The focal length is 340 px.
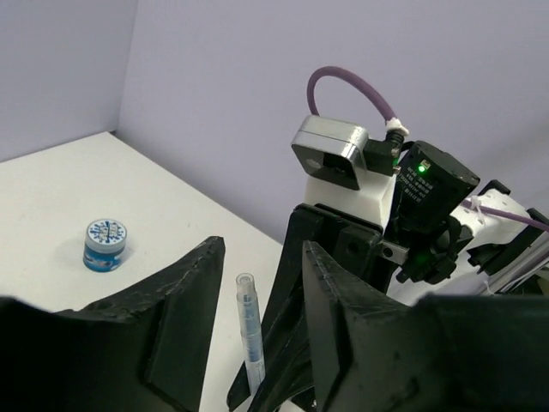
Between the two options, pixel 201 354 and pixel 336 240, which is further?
pixel 336 240

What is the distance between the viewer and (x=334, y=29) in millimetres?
642

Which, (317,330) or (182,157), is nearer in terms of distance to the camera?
(317,330)

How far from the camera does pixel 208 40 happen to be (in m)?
0.744

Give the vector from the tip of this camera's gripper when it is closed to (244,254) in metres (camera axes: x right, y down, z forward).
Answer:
(-0.063, 0.086, 0.615)

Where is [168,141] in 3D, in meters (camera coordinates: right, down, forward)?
(-0.283, -0.181, 0.897)

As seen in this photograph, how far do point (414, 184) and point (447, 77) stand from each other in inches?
18.14

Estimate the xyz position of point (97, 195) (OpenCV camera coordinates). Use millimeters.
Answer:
(-379, -30, 716)

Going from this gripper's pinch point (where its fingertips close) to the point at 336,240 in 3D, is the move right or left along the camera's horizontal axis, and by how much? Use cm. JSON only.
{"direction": "right", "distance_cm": 4.6}

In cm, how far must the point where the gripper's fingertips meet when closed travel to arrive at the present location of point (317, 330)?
5.9

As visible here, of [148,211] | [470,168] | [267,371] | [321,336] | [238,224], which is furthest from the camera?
[238,224]

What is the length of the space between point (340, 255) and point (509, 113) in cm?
57.5

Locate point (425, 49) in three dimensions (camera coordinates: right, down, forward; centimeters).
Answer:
(27.0, -28.7, 59.9)

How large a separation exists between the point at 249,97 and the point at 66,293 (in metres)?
0.530

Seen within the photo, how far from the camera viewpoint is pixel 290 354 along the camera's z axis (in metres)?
0.195

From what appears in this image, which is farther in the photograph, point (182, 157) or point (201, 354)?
point (182, 157)

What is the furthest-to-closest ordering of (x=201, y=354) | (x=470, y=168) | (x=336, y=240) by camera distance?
(x=470, y=168) → (x=336, y=240) → (x=201, y=354)

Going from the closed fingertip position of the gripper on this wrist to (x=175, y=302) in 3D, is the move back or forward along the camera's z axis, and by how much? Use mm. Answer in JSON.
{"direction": "back", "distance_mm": 68}

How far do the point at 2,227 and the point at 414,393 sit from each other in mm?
716

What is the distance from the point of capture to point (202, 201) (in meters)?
0.847

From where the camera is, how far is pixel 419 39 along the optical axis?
59.6 centimetres

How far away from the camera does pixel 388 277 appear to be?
0.221m

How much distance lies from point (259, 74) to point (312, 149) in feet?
1.963

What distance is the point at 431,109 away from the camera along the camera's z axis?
636 mm

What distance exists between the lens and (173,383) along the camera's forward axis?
0.266 ft

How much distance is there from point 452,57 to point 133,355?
0.694 m

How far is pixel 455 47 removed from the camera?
58.0 centimetres
